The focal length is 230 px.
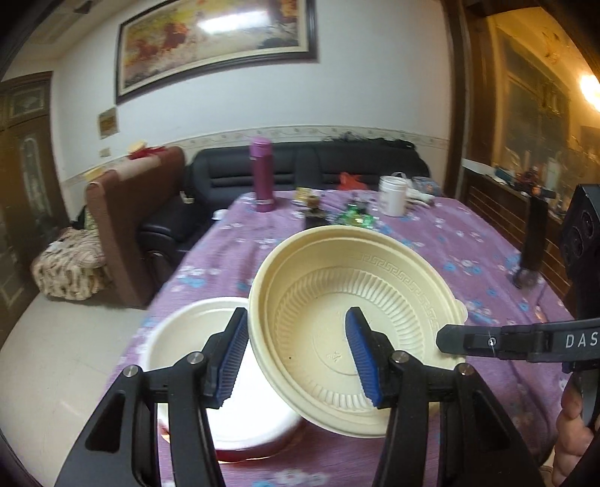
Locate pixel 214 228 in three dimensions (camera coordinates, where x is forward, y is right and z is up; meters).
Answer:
(0.575, -0.221, 0.064)

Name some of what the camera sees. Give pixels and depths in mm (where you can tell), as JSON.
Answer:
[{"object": "red plate", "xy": [255, 453]}, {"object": "counter", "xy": [468, 239], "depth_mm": 509}, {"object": "stand", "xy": [534, 239]}]

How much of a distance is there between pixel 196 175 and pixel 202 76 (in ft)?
2.880

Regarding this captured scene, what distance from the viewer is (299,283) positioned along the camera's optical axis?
0.533 feet

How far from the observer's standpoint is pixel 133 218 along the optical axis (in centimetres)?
113.3

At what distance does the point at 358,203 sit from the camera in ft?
1.906

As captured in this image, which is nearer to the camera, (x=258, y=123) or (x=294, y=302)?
(x=294, y=302)

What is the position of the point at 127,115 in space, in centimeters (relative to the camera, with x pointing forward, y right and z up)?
(143.6, -163.6, 130.9)

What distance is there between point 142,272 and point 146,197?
490mm

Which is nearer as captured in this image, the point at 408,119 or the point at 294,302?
the point at 294,302

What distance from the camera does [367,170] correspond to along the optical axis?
1546 mm

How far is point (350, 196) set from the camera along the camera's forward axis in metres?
0.764

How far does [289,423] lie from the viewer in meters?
0.137

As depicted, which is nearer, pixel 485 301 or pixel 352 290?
pixel 352 290

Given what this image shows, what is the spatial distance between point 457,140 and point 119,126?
304.5cm

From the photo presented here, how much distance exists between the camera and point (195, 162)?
155.0 centimetres

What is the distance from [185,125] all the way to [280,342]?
2.070 metres

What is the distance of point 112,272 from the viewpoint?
1.113 meters
